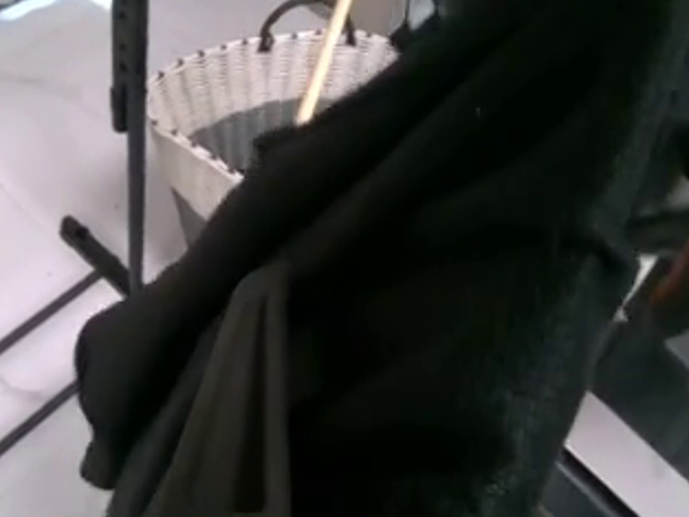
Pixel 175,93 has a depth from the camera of 104.0 cm.
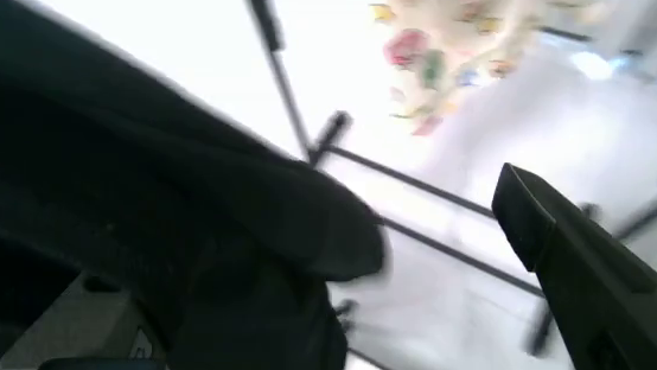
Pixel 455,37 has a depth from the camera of 45.4 cm.
